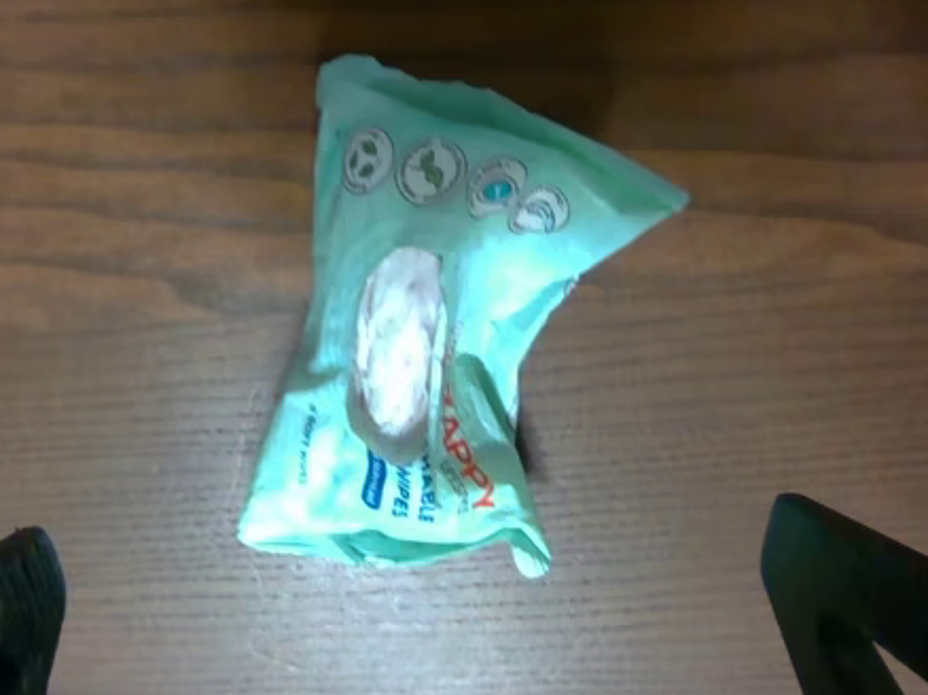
Prompt: Do I correct left or right to get aligned with the pale green packet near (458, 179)?
Response: right

Prompt: How should the TCP move vertically in its camera image, up or down, to point straight at the pale green packet?
Response: up

